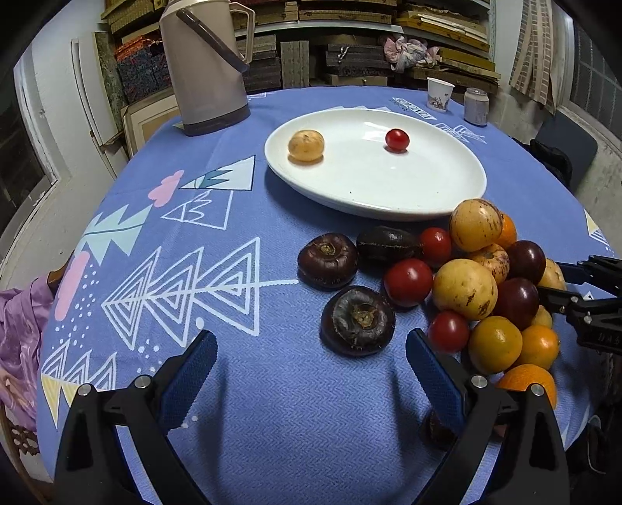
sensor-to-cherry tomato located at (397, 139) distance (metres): 0.26
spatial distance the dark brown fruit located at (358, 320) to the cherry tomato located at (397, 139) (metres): 0.24
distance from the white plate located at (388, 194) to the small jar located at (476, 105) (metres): 0.46
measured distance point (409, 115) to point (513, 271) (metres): 0.43
